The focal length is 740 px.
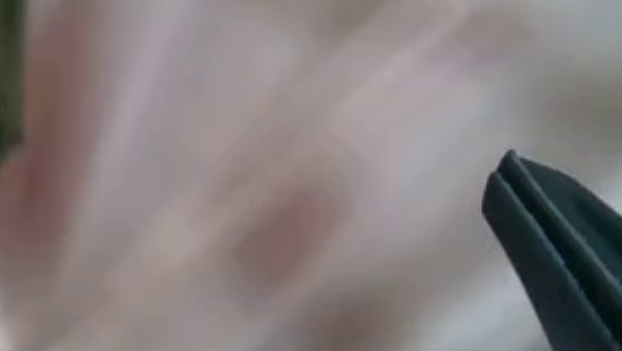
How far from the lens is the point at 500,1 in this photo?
593 mm

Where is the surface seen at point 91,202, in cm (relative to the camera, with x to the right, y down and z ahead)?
(-23.9, 2.9, 77.7)

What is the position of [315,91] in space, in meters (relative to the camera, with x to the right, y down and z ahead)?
(0.002, -0.073, 0.661)

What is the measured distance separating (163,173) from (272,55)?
18.7cm

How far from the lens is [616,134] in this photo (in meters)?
0.703

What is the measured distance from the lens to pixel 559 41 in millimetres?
622

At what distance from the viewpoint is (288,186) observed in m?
0.754

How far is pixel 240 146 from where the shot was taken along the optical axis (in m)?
0.708

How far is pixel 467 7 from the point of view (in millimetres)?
598

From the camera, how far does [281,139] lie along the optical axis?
705 millimetres

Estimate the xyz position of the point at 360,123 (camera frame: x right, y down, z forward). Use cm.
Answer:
(4.2, -4.6, 68.9)

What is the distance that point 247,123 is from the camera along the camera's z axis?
2.255ft

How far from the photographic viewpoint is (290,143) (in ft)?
2.320
